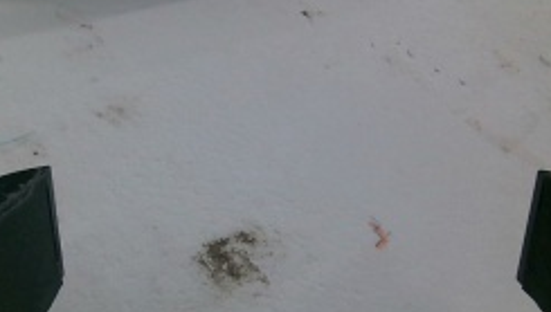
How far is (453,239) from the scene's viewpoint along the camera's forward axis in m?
0.192

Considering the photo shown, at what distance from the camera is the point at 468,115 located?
0.826ft

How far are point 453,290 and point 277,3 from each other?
17.9 centimetres

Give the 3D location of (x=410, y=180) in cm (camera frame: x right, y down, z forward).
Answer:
(5.6, 1.0, 20.9)

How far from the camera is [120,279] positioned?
14.5 centimetres

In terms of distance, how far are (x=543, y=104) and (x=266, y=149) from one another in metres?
0.171

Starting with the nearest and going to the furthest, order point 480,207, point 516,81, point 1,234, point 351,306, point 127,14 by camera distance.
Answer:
point 1,234 < point 351,306 < point 480,207 < point 127,14 < point 516,81

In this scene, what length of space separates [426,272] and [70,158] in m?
0.133

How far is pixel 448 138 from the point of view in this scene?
0.235 meters

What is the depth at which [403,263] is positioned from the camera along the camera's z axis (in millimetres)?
178

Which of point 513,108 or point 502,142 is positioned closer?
point 502,142

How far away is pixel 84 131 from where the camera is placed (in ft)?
0.588

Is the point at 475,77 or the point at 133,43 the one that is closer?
the point at 133,43

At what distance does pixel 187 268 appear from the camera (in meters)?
0.153

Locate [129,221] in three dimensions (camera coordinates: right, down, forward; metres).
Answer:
(-0.049, 0.022, 0.159)

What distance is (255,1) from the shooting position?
27.4 centimetres

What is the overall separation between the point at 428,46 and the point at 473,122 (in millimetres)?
63

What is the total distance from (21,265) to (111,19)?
0.180 m

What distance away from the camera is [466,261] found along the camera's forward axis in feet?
0.612

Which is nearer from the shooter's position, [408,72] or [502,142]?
[502,142]

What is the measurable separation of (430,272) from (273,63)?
120mm

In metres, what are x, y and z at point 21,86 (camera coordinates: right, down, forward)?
(-0.100, -0.028, 0.186)

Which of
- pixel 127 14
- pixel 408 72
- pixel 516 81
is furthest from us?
pixel 516 81
